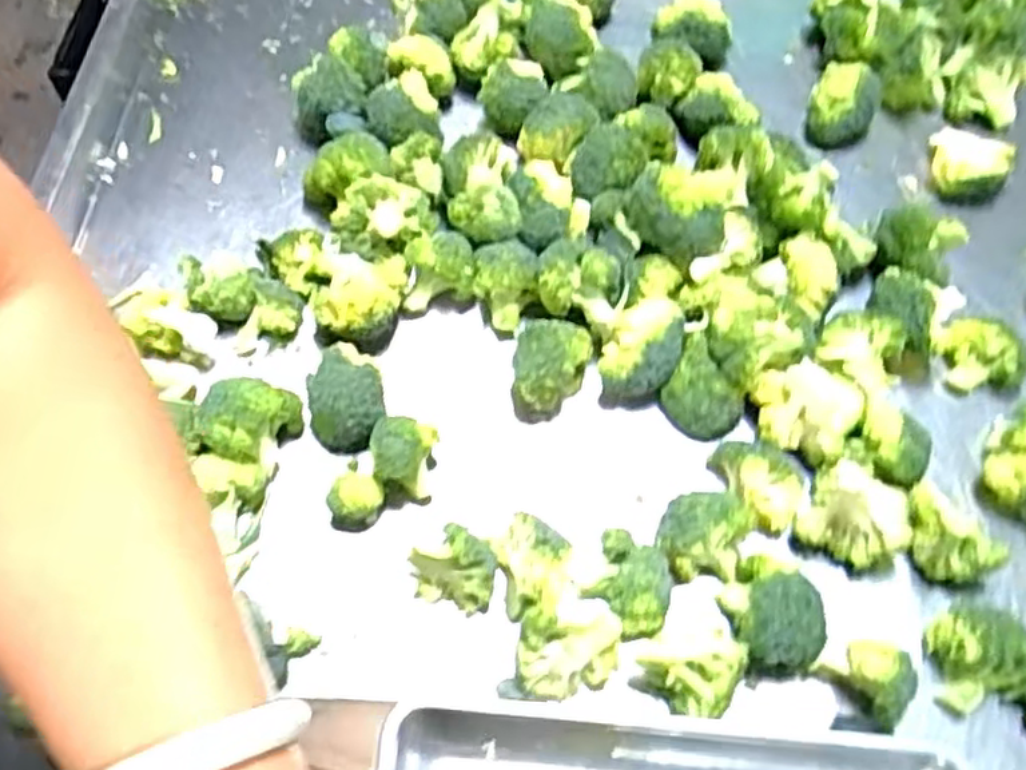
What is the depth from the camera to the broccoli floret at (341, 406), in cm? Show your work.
Edges: (337, 346), (337, 454)
Actual size across the line of sight ≈ 6.7 cm
Size in the image = 454 - 346 = 108 px
Focal length ≈ 860 px
Depth = focal length · actual size / size in the image = 860 · 6.7 / 108 = 53.4 cm
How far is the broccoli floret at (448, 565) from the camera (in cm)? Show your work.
Edges: (458, 524), (458, 609)
Actual size across the line of sight ≈ 4.8 cm
Size in the image = 609 - 524 = 85 px
Depth = focal length · actual size / size in the image = 860 · 4.8 / 85 = 48.6 cm
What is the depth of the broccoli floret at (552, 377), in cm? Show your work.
Edges: (549, 319), (549, 420)
Actual size across the line of sight ≈ 6.4 cm
Size in the image = 420 - 319 = 101 px
Depth = focal length · actual size / size in the image = 860 · 6.4 / 101 = 54.5 cm
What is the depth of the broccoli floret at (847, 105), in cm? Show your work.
Edges: (833, 61), (833, 149)
Actual size across the line of sight ≈ 6.7 cm
Size in the image = 149 - 61 = 88 px
Depth = focal length · actual size / size in the image = 860 · 6.7 / 88 = 65.5 cm
